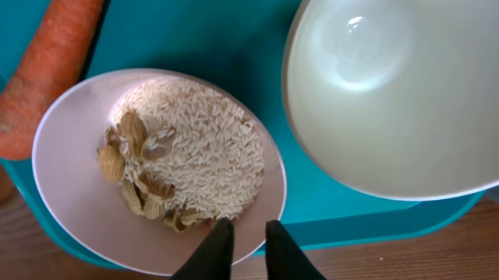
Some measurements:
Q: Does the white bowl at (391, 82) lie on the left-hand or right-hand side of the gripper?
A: Should be right.
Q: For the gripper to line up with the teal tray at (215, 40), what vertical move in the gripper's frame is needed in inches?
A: 2.4 inches up in the wrist view.
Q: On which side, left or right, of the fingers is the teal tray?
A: Left, no doubt.
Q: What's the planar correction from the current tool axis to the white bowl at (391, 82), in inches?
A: You'd move 2.9 inches right and 1.7 inches up.
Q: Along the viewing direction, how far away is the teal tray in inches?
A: Roughly 5.4 inches.
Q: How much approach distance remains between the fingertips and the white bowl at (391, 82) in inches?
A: The white bowl at (391, 82) is 2.3 inches ahead.
